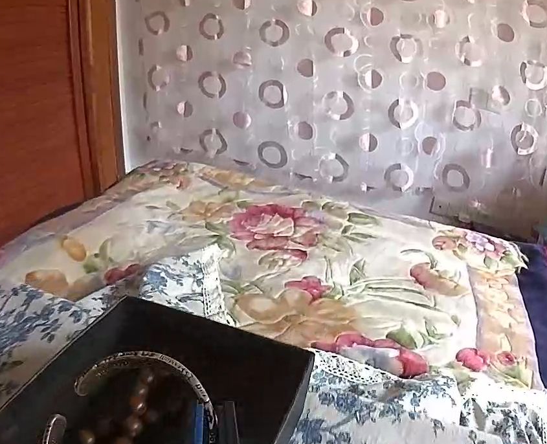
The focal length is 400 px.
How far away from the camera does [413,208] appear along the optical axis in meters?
1.986

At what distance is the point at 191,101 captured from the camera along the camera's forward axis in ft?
6.841

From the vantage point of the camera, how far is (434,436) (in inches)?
8.53

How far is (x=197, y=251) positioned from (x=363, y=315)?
0.405 meters

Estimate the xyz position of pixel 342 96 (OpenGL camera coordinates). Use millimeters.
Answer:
(344, 624, -1875)

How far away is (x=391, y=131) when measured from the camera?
1.874 metres

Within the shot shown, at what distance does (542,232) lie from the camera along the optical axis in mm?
1481

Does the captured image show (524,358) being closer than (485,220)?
Yes

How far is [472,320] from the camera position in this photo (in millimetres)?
811

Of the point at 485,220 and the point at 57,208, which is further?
the point at 485,220

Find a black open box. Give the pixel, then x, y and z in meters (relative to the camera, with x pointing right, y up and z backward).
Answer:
[251,371], at (-0.012, -0.085, -0.216)

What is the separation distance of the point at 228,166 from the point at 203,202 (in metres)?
0.968

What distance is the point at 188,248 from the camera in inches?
38.46

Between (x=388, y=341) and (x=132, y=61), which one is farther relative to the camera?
(x=132, y=61)

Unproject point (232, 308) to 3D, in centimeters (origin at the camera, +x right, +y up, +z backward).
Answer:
(-7.9, -16.6, -75.3)

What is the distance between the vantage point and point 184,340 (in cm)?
22.8

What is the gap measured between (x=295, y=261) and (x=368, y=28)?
4.397ft

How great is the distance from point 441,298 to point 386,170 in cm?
117.6
